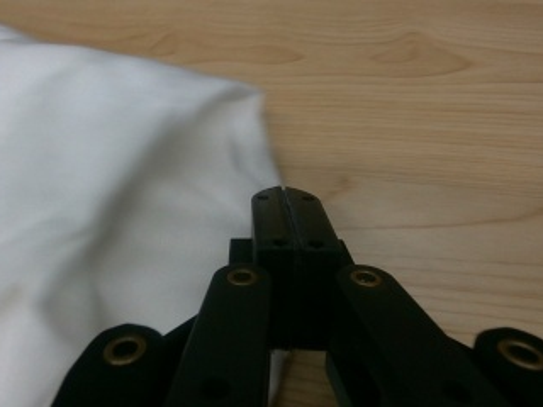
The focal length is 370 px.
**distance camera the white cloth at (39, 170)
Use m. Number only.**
0.112

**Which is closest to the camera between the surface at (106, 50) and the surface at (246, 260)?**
surface at (246, 260)

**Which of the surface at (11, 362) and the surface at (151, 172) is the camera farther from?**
surface at (151, 172)

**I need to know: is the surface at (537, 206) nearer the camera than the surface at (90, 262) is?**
no

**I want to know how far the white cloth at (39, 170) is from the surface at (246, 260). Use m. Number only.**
0.077

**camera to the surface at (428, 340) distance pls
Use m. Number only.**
0.058

